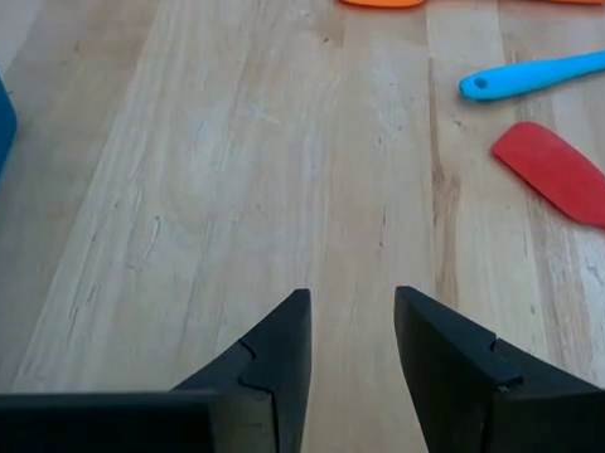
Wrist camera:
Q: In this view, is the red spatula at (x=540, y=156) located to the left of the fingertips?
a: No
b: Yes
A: a: No
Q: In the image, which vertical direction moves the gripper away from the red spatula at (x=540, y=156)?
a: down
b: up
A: a: down
